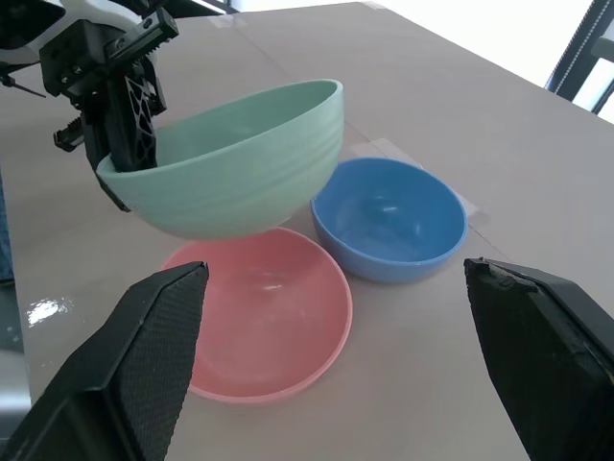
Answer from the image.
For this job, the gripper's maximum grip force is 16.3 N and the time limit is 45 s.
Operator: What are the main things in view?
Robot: Three bowls, a table and robot grippers
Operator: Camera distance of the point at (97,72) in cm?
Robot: The distance between the lens and the point at (97,72) is 19.8 centimetres.
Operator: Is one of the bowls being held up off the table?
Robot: Yes, one bowl is being held in the air by a gripper.
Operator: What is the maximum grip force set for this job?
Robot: The maximum grip force is 16.3 N.
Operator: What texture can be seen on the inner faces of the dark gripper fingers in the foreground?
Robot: Fine ridges or a grid-like texture
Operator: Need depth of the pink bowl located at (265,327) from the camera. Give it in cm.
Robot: The camera sees the pink bowl located at (265,327) at a depth of 28.6 centimetres.
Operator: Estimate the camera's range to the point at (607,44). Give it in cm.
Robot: The range from the camera to the point at (607,44) is 73.6 centimetres.
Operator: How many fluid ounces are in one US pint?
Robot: 16 fluid ounces
